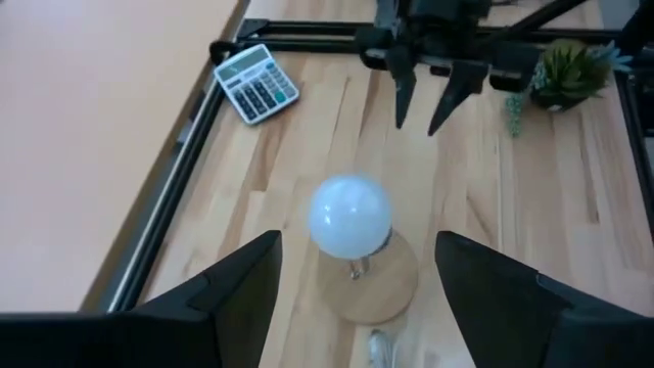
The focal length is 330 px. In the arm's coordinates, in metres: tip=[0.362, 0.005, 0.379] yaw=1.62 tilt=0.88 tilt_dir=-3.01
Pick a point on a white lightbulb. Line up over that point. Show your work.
White lightbulb: at (351, 204)
Spot straight below the gripper: (369, 344)
Error right in the image: about -0.006 m
Error up in the image: about 0.060 m
Image right, in the arm's axes = (cos(yaw), sin(yaw)) = (cos(1.62), sin(1.62)) = (-0.049, 0.999)
Image up, in the arm's axes = (-sin(yaw), cos(yaw)) = (-0.999, -0.049)
Move = error right * image right + error up * image up = -0.006 * (-0.049, 0.999) + 0.060 * (-0.999, -0.049) = (-0.060, -0.009) m
Target = tip + move = (0.362, 0.005) + (-0.060, -0.009) = (0.302, -0.004) m
Distance to move = sqrt((-0.060)^2 + (-0.009)^2) = 0.061 m
Lined up to begin with (within 0.02 m)? 0.061 >= 0.02, so no
